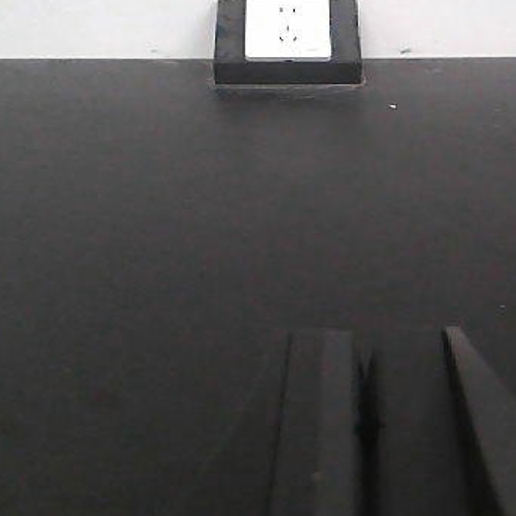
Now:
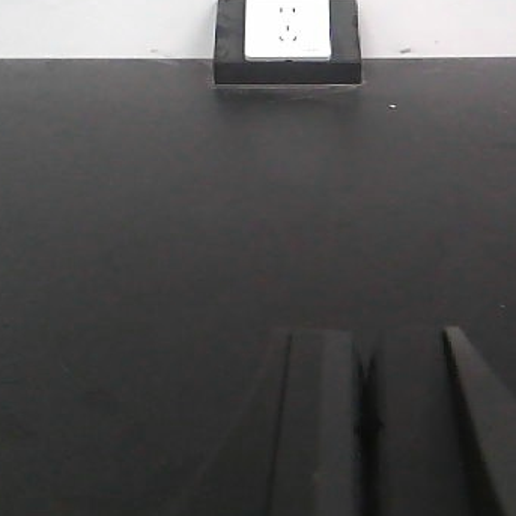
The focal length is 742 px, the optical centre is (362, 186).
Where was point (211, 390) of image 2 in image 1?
[212, 389]
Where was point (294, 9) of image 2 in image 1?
[294, 9]
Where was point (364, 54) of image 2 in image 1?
[365, 55]
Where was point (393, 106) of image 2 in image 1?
[393, 106]
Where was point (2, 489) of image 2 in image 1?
[3, 488]
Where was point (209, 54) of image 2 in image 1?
[210, 55]
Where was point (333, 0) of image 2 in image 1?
[333, 0]
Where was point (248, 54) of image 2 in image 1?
[249, 55]
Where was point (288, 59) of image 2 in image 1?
[288, 59]
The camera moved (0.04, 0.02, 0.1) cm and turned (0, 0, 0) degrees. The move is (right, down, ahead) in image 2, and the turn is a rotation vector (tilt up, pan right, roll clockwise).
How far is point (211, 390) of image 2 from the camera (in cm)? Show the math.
In image 1: (212, 389)
Lens distortion: small
With the camera's turn undone = (212, 389) rotated by (0, 0, 0) degrees = (212, 389)
Parallax in x = 212 − 211 = 1 px, too small to triangulate
Estimated depth ≈ 35.1 cm
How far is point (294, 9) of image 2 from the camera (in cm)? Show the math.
In image 1: (294, 9)
Lens distortion: small
With the camera's turn undone = (294, 9) rotated by (0, 0, 0) degrees = (294, 9)
Parallax in x = 294 − 294 = 0 px, too small to triangulate
Estimated depth ≈ 76.1 cm
